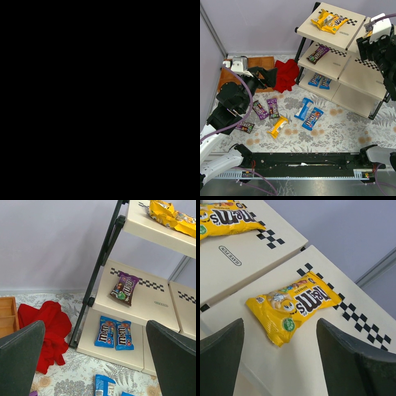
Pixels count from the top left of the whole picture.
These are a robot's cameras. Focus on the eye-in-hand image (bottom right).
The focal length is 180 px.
Query: To center the gripper on the yellow candy bag seen at (294,304), go left or right?
Result: Right
Query: How far in front of the end effector tip, along its axis, is the yellow candy bag seen at (294,304) in centimetres?
Result: Around 4.7cm
